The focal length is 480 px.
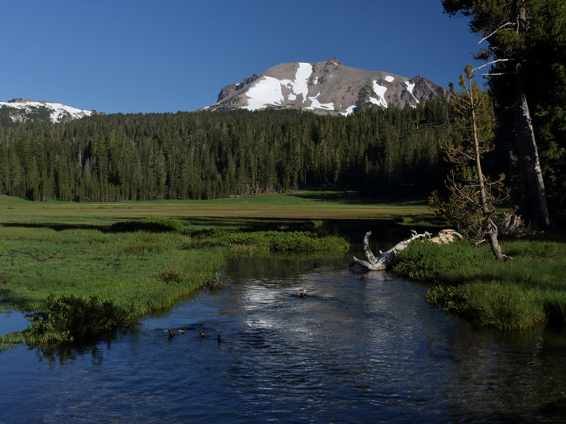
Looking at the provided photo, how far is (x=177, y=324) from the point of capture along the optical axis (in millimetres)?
15533

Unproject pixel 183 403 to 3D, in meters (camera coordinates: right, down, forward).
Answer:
(-1.98, 3.82, 9.70)

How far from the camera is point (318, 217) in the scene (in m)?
72.7

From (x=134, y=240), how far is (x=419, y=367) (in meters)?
29.3

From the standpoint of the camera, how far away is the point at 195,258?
28.5 meters

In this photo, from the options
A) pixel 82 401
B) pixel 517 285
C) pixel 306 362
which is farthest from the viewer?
pixel 517 285

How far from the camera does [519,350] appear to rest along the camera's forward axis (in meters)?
12.5

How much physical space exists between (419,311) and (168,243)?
23777 mm

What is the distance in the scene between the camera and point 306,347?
43.1 ft

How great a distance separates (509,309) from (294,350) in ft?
22.3

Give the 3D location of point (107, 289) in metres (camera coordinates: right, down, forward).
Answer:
(-6.60, 2.91, 18.40)

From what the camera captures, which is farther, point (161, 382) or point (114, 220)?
point (114, 220)

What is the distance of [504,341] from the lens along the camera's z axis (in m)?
13.4

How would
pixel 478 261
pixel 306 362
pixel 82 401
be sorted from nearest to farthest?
1. pixel 82 401
2. pixel 306 362
3. pixel 478 261

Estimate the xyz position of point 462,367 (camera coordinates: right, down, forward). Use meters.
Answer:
(4.26, 3.69, 11.45)

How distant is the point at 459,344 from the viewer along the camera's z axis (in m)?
13.2

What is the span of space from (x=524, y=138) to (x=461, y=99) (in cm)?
1147

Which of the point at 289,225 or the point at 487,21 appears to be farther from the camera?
the point at 289,225

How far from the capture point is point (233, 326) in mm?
15293

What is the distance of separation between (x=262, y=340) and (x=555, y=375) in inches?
291

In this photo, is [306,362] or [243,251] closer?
[306,362]

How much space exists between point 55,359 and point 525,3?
2974 cm

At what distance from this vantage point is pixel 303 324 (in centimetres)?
1548
